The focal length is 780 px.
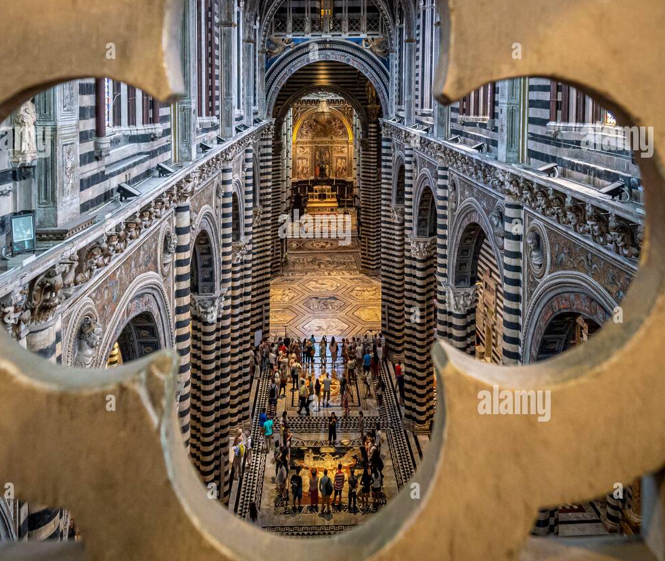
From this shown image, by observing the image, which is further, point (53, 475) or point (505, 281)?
point (505, 281)

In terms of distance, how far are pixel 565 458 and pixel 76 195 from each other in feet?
19.1

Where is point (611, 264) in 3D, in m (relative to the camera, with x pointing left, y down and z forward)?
(-2.84, -0.17, 8.01)

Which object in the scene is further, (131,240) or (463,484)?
(131,240)

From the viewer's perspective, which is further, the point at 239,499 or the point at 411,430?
the point at 411,430

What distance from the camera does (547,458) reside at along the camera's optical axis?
1492mm

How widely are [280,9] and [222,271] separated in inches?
589

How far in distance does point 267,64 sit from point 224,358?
571 inches

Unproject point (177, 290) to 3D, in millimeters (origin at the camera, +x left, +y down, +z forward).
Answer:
(2362, 153, 11856)

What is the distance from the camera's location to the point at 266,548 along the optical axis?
152 centimetres

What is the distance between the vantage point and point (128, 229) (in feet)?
27.1

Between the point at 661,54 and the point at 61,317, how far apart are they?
5.53m

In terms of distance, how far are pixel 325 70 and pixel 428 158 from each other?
15.6 meters

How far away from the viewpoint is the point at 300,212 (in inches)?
1867

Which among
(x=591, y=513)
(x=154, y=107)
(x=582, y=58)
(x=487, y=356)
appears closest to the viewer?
(x=582, y=58)

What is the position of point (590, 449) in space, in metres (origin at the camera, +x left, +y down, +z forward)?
(-0.49, 0.32, 1.49)

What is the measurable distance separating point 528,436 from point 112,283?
7.12 metres

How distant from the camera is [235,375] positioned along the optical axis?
18.2 metres

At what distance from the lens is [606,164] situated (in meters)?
8.38

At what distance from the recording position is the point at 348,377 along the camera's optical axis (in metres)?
22.5

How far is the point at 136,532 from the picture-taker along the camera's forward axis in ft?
4.85

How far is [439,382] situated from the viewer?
58.8 inches

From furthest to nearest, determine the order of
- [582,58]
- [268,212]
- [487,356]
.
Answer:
1. [268,212]
2. [487,356]
3. [582,58]
